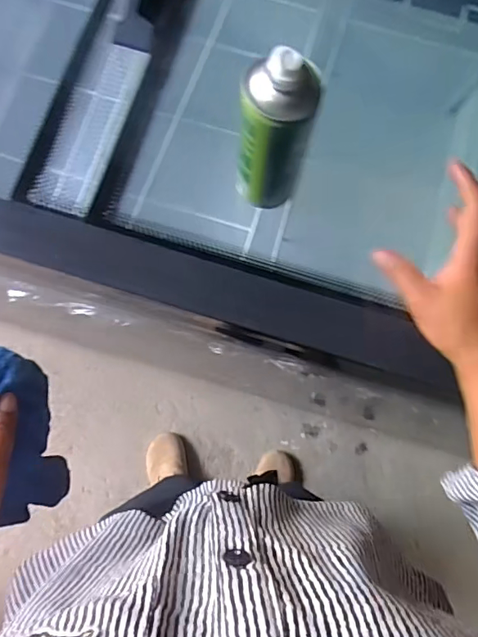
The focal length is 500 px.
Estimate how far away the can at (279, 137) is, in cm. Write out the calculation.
Endpoints: (293, 48), (249, 202)
Actual span: about 14.5 cm
Apparent span = sqrt((293 - 249)^2 + (202 - 48)^2) = 160 px
Distance from the camera = focal length * actual span / apparent span = 500 * 14.5 / 160 = 45.3 cm
